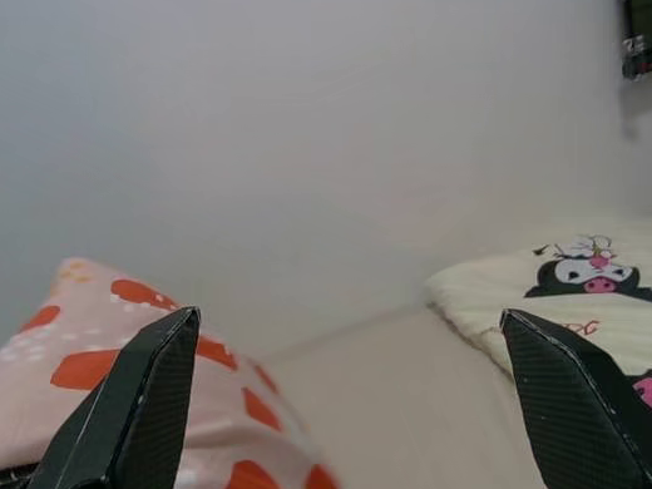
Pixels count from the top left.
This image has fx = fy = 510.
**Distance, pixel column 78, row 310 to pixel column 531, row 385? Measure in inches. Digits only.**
14.8

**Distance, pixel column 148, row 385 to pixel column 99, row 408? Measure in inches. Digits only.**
0.3

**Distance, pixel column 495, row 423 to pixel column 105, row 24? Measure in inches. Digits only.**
35.1

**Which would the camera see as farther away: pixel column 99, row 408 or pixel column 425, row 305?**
pixel column 425, row 305

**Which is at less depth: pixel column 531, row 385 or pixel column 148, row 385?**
pixel column 148, row 385

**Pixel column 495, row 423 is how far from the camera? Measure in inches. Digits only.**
28.2

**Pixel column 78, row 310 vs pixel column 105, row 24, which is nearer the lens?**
pixel column 78, row 310

